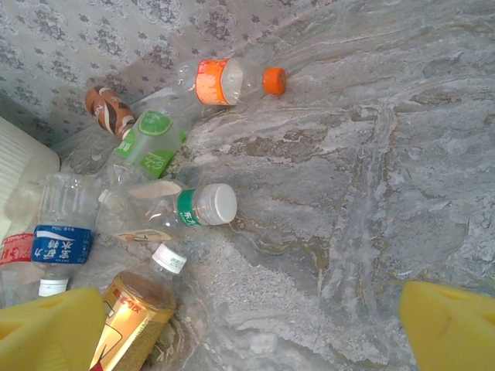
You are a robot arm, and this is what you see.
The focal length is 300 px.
When a scanner sweeps this picture from top to bottom, does it reach the amber bottle located at (131,321) later than the orange-capped bottle located at (224,79)?
yes

If an outpainting tool extended the scene outward past the blue-labelled bottle located at (60,243), away from the white-capped bottle located at (197,205), which border would grow, left or right?
left

If the green-labelled bottle located at (147,139) tows the blue-labelled bottle located at (60,243) behind it, which way is the pair heading in the image, right or left?
right

Pushing the amber bottle located at (131,321) from its left side in the image, would it travel toward the edge or the middle of the photo?
the middle

Suppose a depth sensor's output is colored so far things are bright and near things are dark. Which of the amber bottle located at (131,321) or the green-labelled bottle located at (147,139) shows up darker?
the amber bottle

Would nudging the orange-capped bottle located at (224,79) rightward in the camera's view give it more room from the amber bottle located at (131,321)?
yes

